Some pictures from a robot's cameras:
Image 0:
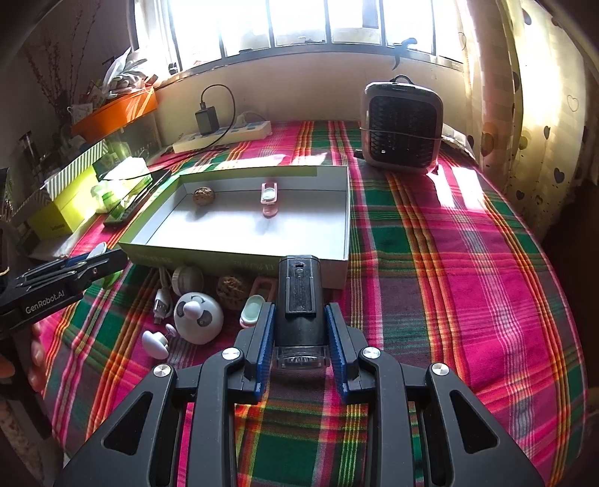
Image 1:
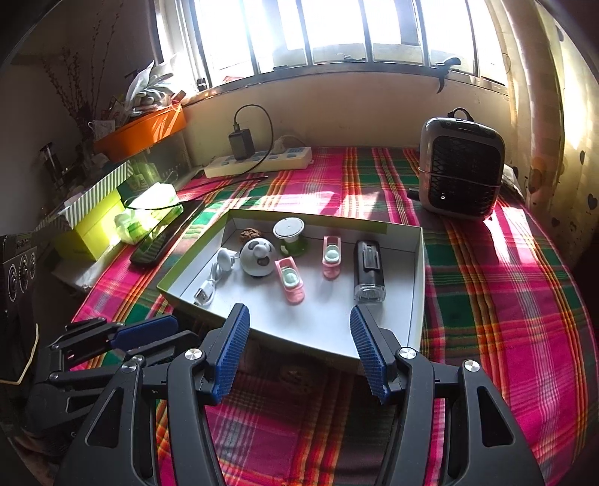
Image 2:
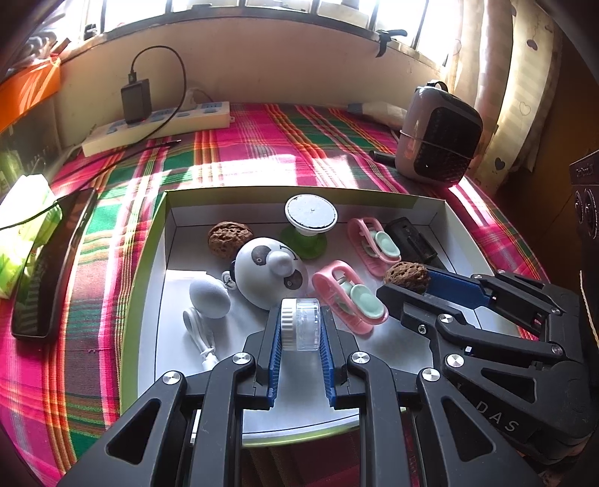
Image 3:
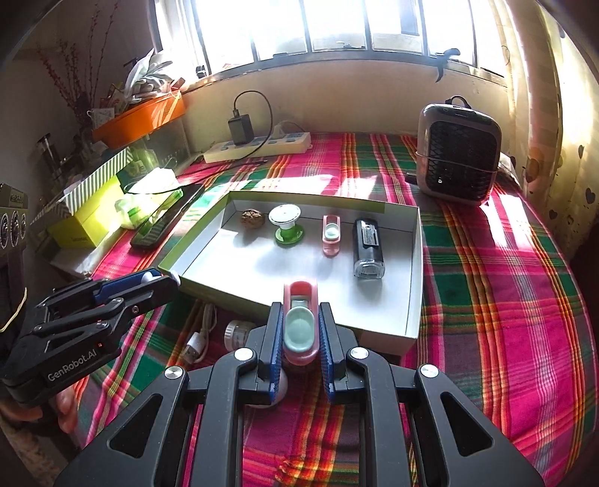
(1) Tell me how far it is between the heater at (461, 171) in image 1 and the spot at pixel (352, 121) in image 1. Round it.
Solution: Around 35 cm.
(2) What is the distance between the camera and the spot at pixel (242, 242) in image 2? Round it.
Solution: Around 14 cm.
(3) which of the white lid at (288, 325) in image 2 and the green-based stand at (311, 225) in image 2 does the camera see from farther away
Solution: The green-based stand.
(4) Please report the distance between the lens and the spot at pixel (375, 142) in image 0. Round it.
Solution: Around 29 cm.
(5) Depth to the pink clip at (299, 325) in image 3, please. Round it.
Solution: Around 11 cm.
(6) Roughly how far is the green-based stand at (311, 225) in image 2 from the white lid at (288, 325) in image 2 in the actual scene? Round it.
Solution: Around 6 cm.
